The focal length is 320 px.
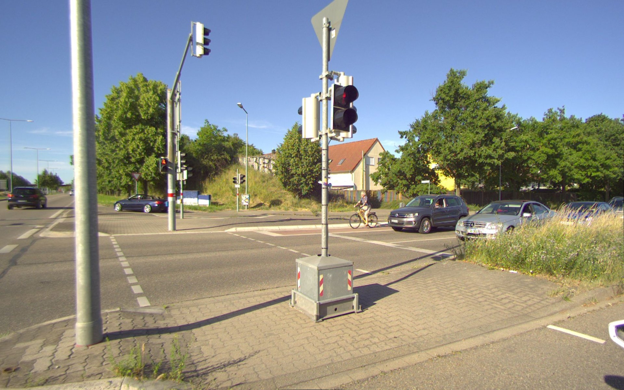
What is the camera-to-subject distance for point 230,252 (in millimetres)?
8144

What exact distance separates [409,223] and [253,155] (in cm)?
2477

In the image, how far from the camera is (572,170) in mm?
41906

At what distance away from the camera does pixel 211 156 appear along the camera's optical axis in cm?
3501

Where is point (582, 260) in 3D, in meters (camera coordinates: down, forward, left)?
(1.09, 5.70, -4.77)

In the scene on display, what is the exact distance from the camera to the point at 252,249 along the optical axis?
8.81m

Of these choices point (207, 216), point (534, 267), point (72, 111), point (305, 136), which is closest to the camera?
point (72, 111)

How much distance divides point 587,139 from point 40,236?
55.3m

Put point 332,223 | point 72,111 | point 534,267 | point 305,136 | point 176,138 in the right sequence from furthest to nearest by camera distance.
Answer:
point 332,223
point 176,138
point 534,267
point 305,136
point 72,111

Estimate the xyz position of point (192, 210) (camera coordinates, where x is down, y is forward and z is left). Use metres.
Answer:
(0.99, 24.83, 9.42)

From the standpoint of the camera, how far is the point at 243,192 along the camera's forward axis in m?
28.3

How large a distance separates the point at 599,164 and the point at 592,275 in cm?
5027

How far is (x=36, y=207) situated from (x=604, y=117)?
258 ft

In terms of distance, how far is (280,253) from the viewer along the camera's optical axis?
311 inches

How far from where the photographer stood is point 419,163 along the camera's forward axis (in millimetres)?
32892

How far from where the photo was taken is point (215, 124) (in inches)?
1726

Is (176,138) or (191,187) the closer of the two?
(176,138)

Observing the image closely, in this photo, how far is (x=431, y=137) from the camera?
31026 mm

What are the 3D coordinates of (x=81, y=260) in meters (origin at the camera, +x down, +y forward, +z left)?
(1.34, 7.13, 5.19)

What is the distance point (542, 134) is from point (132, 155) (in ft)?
136

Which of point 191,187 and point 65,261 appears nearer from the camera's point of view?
point 65,261

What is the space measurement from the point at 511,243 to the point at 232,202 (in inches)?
1041

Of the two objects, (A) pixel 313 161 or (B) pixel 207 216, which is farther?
(A) pixel 313 161
